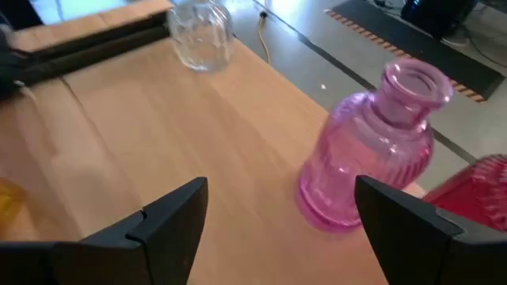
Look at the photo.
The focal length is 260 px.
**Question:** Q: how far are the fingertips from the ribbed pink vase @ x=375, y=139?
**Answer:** about 7.0 centimetres

